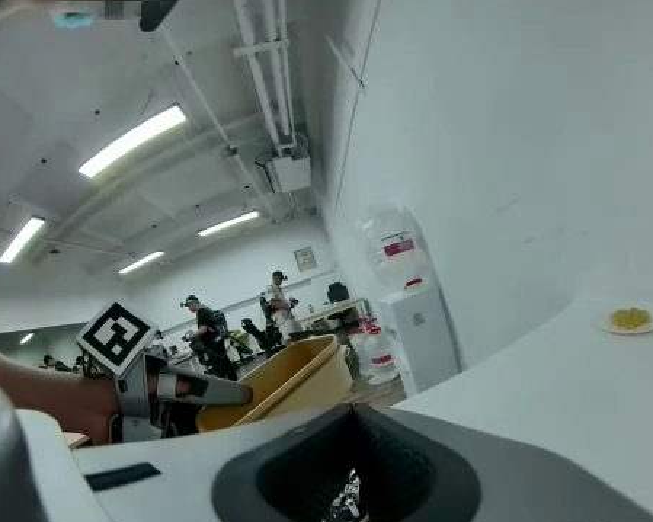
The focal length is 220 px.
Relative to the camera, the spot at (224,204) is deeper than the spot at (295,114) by 1.583 meters.
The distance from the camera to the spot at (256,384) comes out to 0.260 meters.
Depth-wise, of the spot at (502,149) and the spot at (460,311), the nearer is the spot at (502,149).
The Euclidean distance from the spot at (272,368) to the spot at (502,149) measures 0.792 meters.
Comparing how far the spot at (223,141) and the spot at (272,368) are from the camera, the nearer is the spot at (272,368).
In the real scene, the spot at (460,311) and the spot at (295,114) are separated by 3.257 meters, point to point.
